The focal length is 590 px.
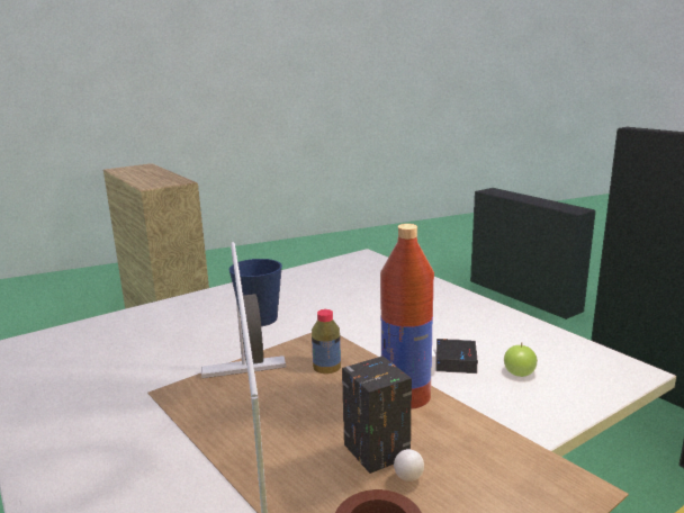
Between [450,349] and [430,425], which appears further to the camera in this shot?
[450,349]

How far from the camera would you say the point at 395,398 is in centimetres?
84.3

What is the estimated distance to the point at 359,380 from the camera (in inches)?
33.21

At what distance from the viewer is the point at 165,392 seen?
108.5 cm

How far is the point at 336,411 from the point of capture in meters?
1.01

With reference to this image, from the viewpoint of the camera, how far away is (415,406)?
1012mm

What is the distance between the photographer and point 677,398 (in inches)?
79.95

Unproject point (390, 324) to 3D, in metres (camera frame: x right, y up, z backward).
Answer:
(0.080, -0.112, -0.972)

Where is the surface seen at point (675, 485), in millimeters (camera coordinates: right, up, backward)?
(944, -649, -1678)

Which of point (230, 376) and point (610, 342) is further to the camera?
point (610, 342)

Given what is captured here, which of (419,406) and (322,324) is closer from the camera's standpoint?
(419,406)

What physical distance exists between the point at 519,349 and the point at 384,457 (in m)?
0.37

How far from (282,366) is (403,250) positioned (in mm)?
371

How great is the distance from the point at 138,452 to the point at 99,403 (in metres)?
0.18

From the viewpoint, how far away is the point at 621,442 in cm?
186.4

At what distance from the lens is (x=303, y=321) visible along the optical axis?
1.36 metres

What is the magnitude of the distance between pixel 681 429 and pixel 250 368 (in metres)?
1.81
